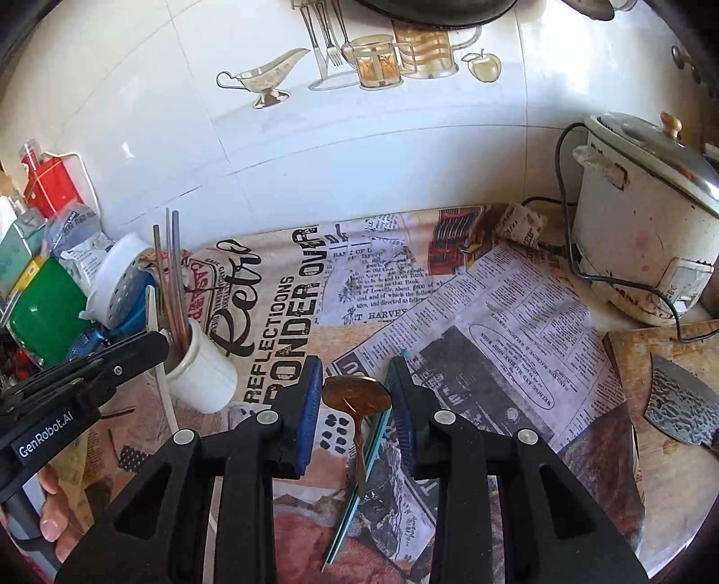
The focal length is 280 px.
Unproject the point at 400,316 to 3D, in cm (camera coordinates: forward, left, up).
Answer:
(33.2, -5.9, -2.4)

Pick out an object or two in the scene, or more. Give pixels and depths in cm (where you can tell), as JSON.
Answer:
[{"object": "knife blade", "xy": [683, 400]}, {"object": "blue insert", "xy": [136, 317], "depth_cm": 39.3}, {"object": "gold spoon", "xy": [357, 393], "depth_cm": 11.8}, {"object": "tiled wall", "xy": [359, 148], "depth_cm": 34.1}, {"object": "white rice cooker", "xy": [646, 215]}]

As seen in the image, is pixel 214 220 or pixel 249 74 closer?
pixel 249 74

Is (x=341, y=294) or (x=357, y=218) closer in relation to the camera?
(x=341, y=294)

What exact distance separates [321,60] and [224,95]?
14.3 centimetres

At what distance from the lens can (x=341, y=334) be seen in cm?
33.6

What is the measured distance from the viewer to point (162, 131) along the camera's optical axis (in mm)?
307

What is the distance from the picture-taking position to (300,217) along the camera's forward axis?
16.94 inches

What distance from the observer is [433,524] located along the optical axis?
17.0cm

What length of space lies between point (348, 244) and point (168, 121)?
0.369 metres

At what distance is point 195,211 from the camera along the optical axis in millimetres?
425

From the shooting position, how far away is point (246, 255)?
47.1cm

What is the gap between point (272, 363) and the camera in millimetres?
328

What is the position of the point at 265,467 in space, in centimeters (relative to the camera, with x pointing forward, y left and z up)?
(6.3, 2.3, -4.7)

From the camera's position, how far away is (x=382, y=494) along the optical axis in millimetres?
201

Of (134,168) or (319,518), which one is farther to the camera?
(134,168)

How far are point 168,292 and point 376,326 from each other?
252 mm

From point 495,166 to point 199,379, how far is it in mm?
470
